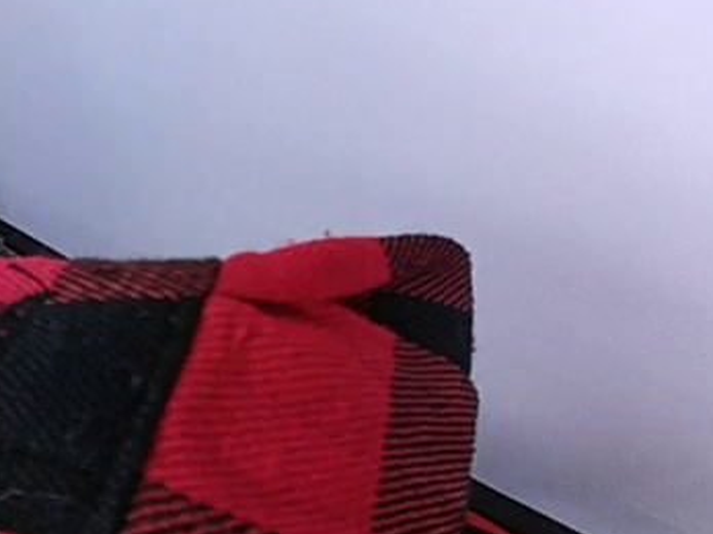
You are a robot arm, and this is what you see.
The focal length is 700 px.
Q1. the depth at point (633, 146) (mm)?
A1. 299 mm

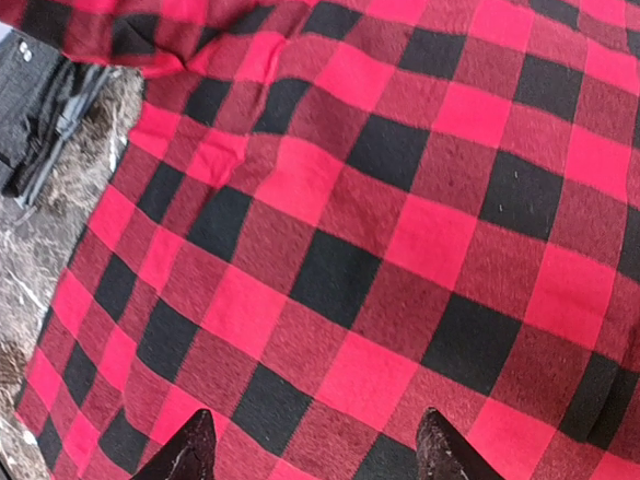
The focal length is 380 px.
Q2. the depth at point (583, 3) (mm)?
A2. 191 mm

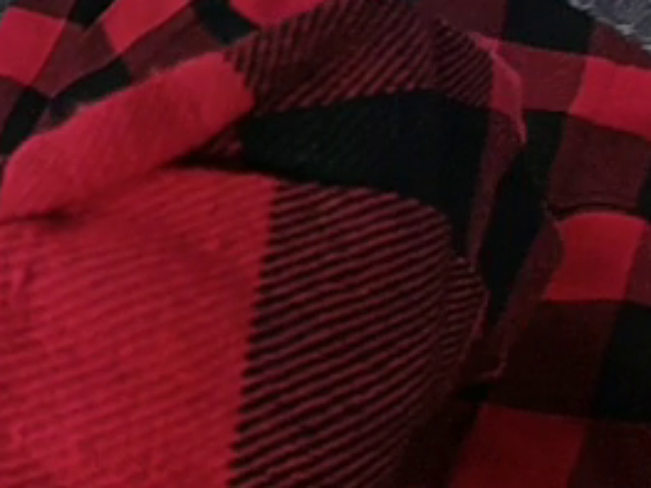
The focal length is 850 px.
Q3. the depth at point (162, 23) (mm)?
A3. 357 mm

